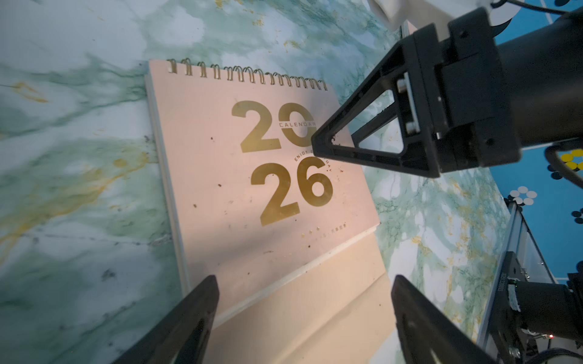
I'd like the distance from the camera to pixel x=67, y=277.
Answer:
Roughly 8.8 cm.
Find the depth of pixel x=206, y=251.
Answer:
Roughly 10.6 cm.
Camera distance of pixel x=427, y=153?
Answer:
Roughly 10.1 cm.
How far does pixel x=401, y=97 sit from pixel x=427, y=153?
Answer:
Roughly 3.1 cm.
